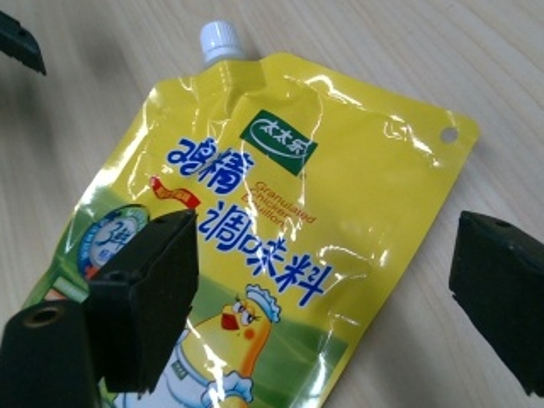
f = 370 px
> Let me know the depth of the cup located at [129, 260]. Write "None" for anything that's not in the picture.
None
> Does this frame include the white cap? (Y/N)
Y
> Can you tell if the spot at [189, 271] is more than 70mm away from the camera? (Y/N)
Y
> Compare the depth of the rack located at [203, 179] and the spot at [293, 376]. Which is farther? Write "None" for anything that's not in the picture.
None
